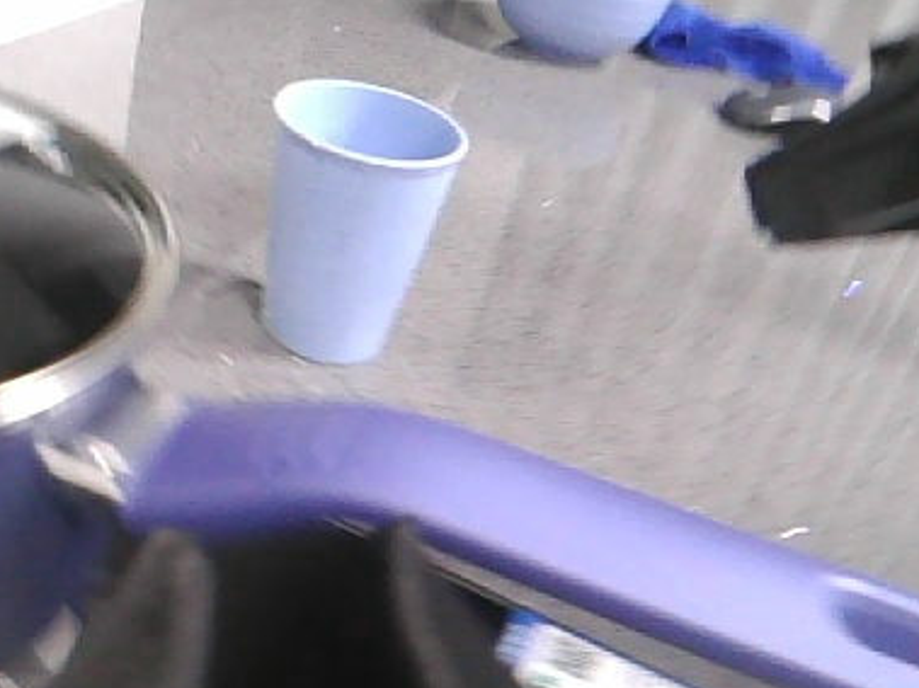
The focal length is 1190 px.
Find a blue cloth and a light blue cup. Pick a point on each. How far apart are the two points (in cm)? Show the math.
Blue cloth: pixel (692, 37), depth ~ 100.0 cm
Light blue cup: pixel (347, 260), depth ~ 49.1 cm
Gap in the image plane ~ 36.8 cm
Depth gap = 100.0 - 49.1 = 50.9 cm
Straight-line distance = sqrt(gap in the image plane**2 + depth gap**2) = sqrt(36.8**2 + 50.9**2) = 62.8 cm
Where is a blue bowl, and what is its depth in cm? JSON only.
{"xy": [580, 1], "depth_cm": 90.3}
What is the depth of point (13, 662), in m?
0.267
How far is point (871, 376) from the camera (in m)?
0.593
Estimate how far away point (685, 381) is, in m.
0.559
